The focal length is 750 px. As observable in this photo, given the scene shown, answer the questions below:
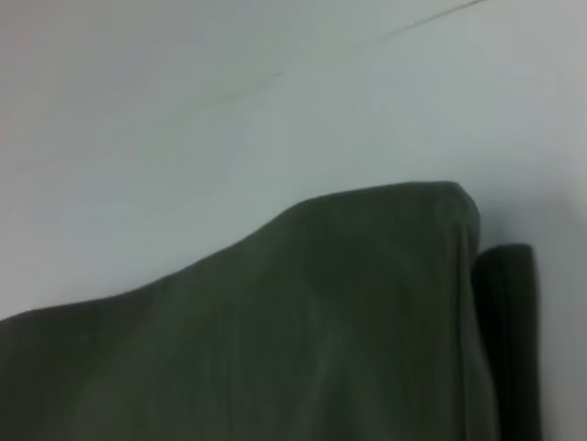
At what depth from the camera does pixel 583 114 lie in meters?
0.264

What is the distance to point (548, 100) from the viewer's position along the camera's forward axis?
276mm

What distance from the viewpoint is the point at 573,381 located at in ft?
0.720

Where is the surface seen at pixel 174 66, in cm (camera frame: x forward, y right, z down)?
(43.9, -6.9, -9.0)

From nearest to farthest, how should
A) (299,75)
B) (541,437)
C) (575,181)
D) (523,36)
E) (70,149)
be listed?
(541,437), (575,181), (523,36), (299,75), (70,149)

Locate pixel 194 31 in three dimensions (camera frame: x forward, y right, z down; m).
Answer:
(0.448, -0.059, -0.112)

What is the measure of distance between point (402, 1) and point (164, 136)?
0.473ft

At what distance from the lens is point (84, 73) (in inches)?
19.68

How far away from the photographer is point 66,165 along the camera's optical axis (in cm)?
45.1

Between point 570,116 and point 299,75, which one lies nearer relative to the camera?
point 570,116

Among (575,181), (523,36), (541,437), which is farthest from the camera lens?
(523,36)

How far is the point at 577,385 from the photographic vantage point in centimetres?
21.8

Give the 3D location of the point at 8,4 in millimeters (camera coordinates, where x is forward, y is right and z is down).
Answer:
(651, -246, -186)

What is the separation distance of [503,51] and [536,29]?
14 millimetres

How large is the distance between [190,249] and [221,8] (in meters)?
0.170

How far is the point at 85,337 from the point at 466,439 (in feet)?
0.627

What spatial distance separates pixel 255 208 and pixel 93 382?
10.2 cm

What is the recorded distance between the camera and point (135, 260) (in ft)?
1.191

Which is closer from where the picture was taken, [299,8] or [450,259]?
[450,259]

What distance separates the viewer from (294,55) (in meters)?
0.379

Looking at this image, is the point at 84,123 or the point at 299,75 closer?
the point at 299,75

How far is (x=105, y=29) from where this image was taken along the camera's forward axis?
51.8 cm

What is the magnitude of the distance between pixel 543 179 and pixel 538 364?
6.6cm
